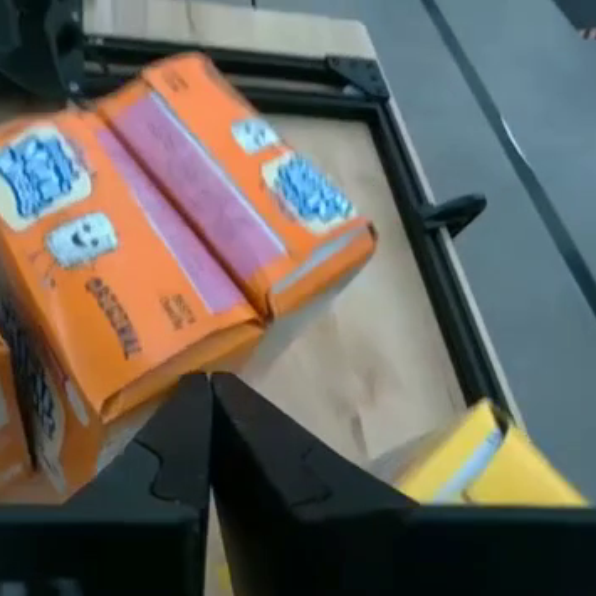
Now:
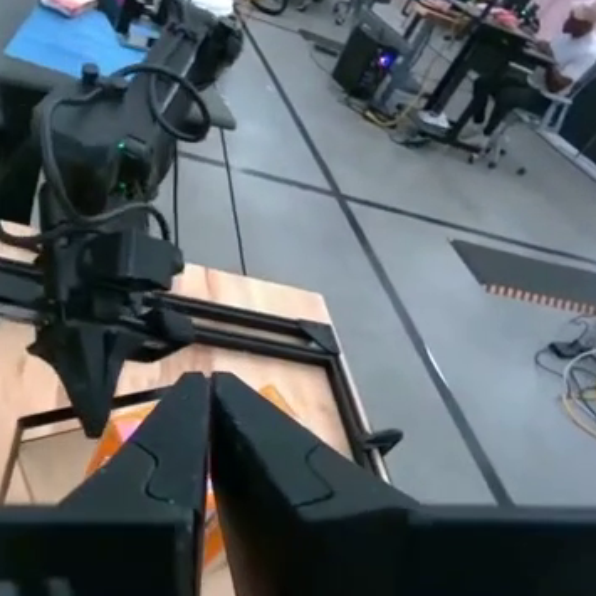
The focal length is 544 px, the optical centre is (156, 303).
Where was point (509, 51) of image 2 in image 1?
out of view
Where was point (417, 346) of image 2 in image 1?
[486, 111]
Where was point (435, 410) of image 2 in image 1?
[510, 190]
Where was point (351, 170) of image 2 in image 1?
out of view
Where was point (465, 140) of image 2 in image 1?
out of view
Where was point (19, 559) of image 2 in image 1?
on the gripper
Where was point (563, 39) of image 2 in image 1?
out of view
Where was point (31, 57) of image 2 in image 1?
out of view
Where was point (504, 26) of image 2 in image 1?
out of view
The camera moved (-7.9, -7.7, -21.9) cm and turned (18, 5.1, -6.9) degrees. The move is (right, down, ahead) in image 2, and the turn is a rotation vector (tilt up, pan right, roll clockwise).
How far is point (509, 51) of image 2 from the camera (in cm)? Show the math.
In image 1: out of view, so can't triangulate
Estimated depth ≈ 438.5 cm
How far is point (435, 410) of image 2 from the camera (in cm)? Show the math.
In image 1: (510, 190)
Lens distortion: small
Without the rotation = (510, 190) rotated by (-18, -5.1, 6.9) degrees = (444, 402)
Shift in x = 444 − 435 = 9 px, too small to triangulate
Estimated depth ≈ 218.0 cm
